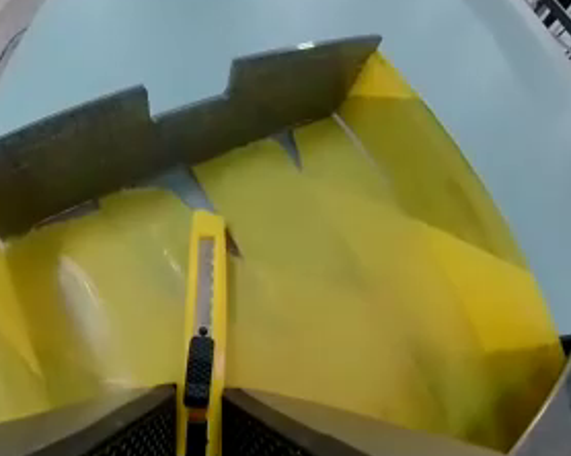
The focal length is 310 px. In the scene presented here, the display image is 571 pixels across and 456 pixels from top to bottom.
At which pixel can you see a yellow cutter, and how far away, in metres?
[200, 321], 0.109 metres

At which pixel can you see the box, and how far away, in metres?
[422, 259], 0.138 metres

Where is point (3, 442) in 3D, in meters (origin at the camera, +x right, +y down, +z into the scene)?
(-0.062, 0.052, 0.044)

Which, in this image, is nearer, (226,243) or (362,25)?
(226,243)

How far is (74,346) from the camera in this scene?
0.299 feet

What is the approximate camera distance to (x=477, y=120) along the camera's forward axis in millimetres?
241

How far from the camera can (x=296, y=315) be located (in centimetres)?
11.8

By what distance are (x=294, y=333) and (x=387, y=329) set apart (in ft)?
0.13

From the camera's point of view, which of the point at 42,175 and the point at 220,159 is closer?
the point at 42,175

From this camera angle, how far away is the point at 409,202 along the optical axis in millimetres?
141

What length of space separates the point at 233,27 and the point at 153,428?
0.745 ft

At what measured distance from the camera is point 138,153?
0.336 feet

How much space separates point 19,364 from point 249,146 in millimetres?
126

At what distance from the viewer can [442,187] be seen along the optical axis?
0.13 meters

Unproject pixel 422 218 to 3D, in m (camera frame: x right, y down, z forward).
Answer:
(0.061, -0.004, 0.140)

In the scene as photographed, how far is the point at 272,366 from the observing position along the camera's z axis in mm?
109

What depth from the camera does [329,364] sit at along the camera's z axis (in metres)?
0.12

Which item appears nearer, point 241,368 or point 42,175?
point 42,175

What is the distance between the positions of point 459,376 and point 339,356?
0.187ft
